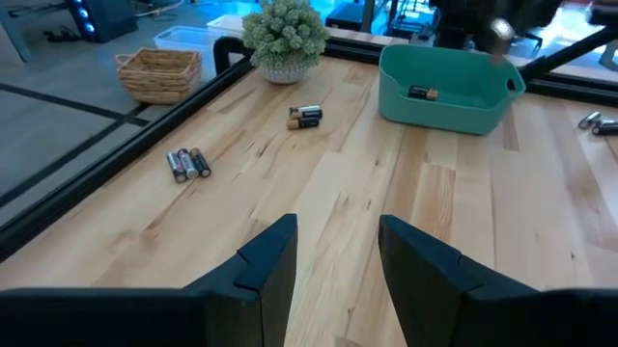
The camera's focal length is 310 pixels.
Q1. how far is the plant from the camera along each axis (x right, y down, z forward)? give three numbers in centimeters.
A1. [-4.1, -22.6, 49.4]

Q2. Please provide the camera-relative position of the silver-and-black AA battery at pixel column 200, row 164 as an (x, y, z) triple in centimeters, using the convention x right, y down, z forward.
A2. [-14.2, -1.6, 39.6]

